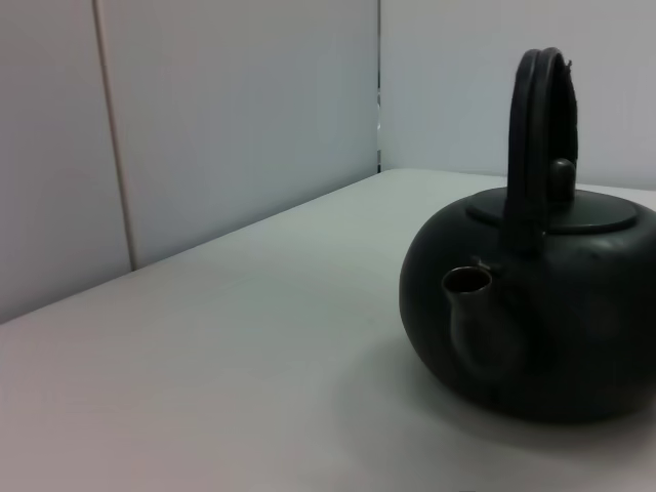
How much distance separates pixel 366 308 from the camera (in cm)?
40.1

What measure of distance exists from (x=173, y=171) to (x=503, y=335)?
13.46 inches

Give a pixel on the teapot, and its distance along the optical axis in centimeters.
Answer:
(543, 329), 24.1 centimeters

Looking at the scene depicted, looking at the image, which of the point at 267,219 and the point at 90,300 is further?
the point at 267,219

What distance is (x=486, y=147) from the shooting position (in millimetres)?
744

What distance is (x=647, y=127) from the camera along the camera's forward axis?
0.653 metres

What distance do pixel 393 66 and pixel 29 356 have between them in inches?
22.09

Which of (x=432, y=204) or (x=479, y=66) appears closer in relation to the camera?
(x=432, y=204)

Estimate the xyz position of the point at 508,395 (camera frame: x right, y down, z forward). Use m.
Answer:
(0.077, 0.061, 0.259)

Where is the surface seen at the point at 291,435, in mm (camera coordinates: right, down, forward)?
(-13, 82, 276)

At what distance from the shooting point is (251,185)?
592mm

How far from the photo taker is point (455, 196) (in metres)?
0.661

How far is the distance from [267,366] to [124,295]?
0.153 meters

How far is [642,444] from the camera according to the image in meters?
0.261

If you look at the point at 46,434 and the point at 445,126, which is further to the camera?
the point at 445,126

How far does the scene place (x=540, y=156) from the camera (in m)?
0.242

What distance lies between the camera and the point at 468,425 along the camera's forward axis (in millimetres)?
277

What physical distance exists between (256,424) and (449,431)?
8.6cm

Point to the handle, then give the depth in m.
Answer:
[533, 154], 0.241 m
